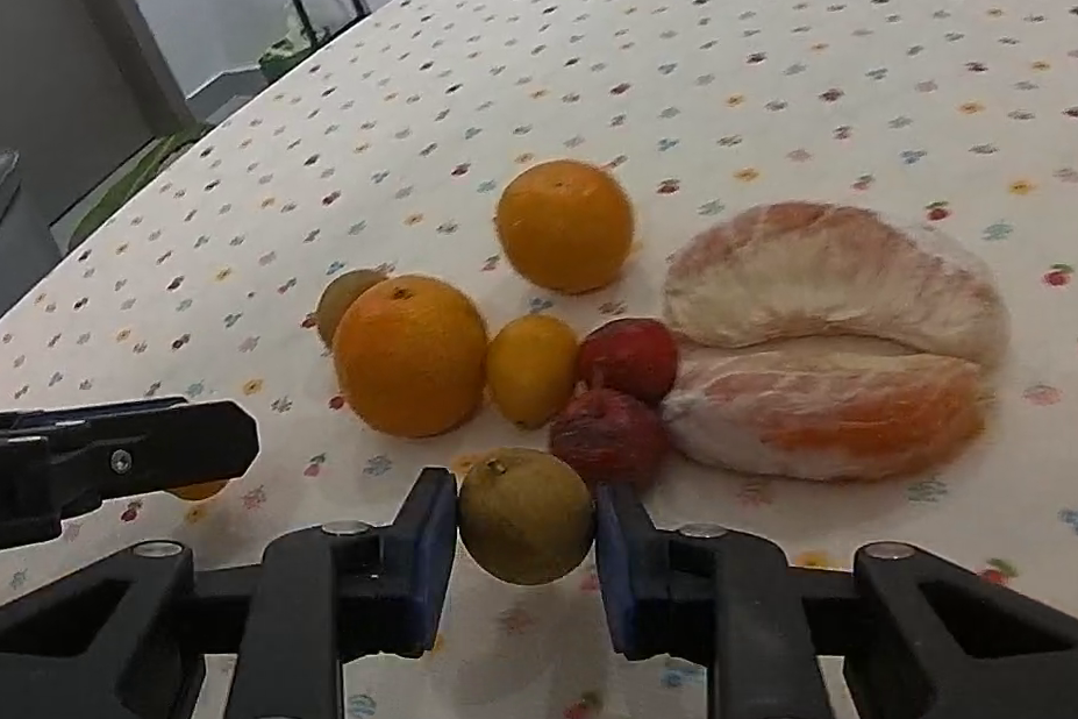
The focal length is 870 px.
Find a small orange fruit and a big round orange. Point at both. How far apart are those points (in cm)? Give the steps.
Small orange fruit: pixel (536, 351), depth ≈ 21.1 cm
Big round orange: pixel (413, 341), depth ≈ 21.0 cm
Gap across the image ≈ 3.0 cm
Depth gap = 21.1 - 21.0 = 0.1 cm
Total distance = sqrt(gap across the image^2 + depth gap^2) = sqrt(3.0^2 + 0.1^2) = 3.0 cm
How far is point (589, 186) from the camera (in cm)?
23.9
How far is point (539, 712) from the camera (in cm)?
15.3
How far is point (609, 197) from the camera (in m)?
0.239
